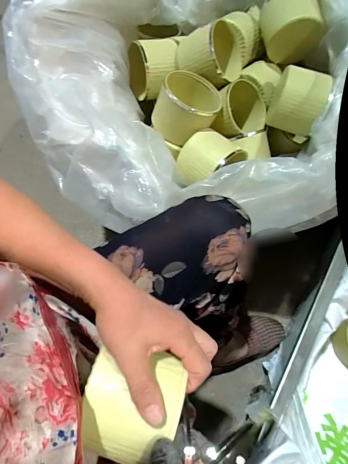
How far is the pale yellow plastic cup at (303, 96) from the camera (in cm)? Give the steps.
Edge pixels: (309, 69), (288, 133)
True size: about 11.9 cm
Size in pixels = sqrt((309 - 288)^2 + (133 - 69)^2) = 67 px
Focal length: about 310 px
Depth = focal length * true size / size in pixels = 310 * 11.9 / 67 = 55.1 cm
